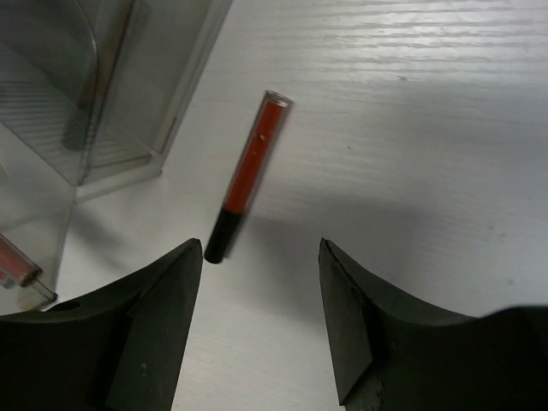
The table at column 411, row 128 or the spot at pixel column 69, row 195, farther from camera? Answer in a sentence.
Of the table at column 411, row 128 and the spot at pixel column 69, row 195, the more remote from the camera is the spot at pixel column 69, row 195.
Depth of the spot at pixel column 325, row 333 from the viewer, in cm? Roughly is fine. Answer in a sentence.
From the viewpoint of this photo, the spot at pixel column 325, row 333 is 20 centimetres away.
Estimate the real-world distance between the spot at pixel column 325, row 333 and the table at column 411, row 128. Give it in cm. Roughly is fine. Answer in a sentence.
In the real scene, the spot at pixel column 325, row 333 and the table at column 411, row 128 are separated by 13 centimetres, point to point.
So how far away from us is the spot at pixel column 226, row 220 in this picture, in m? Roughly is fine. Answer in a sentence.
The spot at pixel column 226, row 220 is at a depth of 0.19 metres.
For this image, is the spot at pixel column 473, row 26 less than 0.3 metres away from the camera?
Yes.
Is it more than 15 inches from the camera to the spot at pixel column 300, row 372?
No.
